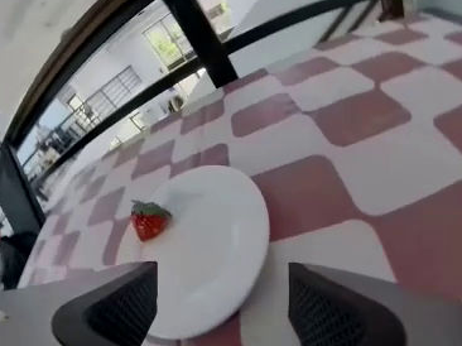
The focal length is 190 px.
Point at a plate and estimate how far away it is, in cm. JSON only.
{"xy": [203, 246], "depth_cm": 14.8}
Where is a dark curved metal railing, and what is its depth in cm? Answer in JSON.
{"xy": [195, 30], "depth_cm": 33.8}
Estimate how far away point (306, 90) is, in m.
0.217
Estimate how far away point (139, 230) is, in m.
0.180
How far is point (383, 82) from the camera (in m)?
0.161
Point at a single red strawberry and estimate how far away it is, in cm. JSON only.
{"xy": [149, 219], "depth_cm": 18.1}
